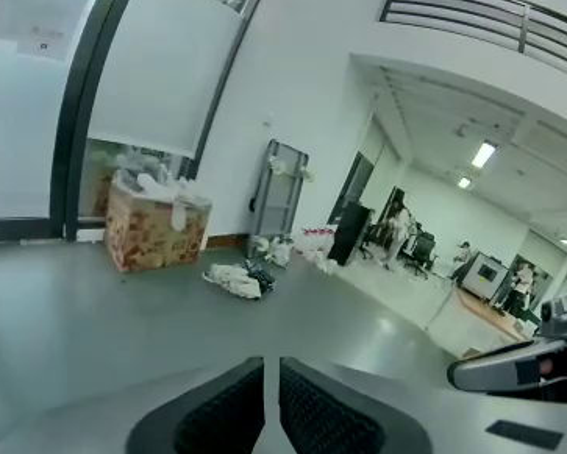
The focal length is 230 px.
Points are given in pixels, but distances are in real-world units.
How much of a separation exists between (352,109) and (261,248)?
2129mm

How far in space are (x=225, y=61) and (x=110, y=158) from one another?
3.689 feet

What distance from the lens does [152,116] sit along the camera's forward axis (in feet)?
4.679

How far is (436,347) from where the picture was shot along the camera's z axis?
1830 millimetres

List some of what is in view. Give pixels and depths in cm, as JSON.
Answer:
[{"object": "cardboard box", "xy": [155, 230], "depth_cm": 132.0}, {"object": "folded cart", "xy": [280, 181], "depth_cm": 219.5}]

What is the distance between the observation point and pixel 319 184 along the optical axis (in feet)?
9.782

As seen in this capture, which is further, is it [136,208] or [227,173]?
[227,173]

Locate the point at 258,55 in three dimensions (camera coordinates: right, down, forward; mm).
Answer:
(-174, -1286, 1560)

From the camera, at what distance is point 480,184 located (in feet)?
15.351

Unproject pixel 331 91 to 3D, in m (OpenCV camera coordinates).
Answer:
(0.520, -1.456, 2.342)

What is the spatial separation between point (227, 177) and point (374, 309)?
1.822 metres

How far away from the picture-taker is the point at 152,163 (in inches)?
62.33

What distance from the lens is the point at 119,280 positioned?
3.864ft

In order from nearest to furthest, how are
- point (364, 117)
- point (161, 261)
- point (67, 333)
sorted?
point (67, 333) → point (161, 261) → point (364, 117)

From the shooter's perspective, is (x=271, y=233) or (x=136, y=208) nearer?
(x=136, y=208)

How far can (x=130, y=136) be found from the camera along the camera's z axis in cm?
137.5

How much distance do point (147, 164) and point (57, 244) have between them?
33.16 inches

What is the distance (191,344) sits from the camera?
99.9 cm
